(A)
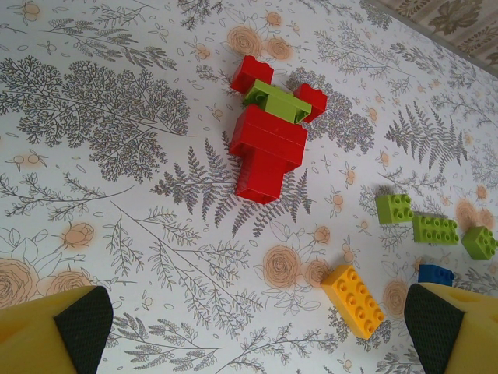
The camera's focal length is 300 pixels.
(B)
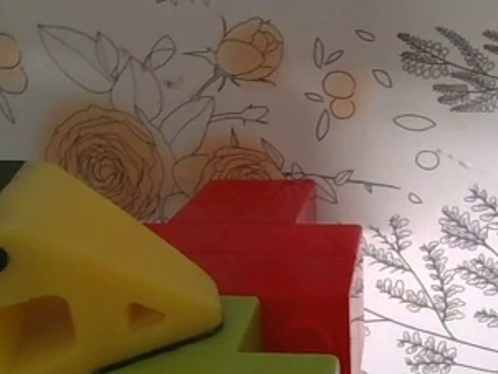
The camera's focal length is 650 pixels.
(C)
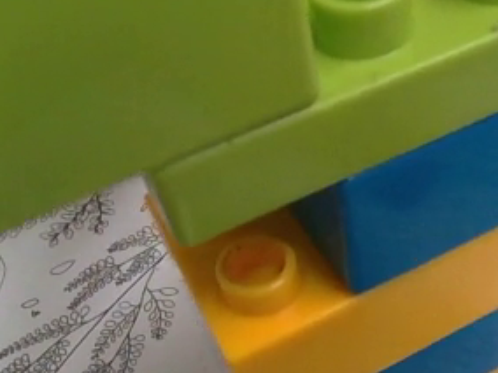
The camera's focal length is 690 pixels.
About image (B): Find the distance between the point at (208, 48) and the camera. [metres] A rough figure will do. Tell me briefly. Roughly 0.18 meters from the viewpoint.
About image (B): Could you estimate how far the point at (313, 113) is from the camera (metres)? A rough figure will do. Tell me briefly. Around 0.18 meters.
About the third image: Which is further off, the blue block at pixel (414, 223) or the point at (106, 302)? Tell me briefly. The point at (106, 302) is the farther one.
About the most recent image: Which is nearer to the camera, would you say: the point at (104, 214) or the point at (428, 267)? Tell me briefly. The point at (428, 267) is the nearer one.
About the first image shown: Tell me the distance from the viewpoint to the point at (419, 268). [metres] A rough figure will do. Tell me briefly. 0.35 meters.
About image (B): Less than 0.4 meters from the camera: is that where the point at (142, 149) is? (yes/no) Yes.
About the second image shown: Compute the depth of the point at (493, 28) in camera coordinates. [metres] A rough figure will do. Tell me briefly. I'd estimate 0.17 meters.
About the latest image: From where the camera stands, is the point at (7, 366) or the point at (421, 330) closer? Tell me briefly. The nearer one is the point at (421, 330).
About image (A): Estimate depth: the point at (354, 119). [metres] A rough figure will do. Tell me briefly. Looks like 0.37 meters.
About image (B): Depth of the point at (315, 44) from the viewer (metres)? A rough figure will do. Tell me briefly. Maybe 0.18 meters.
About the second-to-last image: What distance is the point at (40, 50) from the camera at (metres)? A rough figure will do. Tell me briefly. About 0.20 meters from the camera.
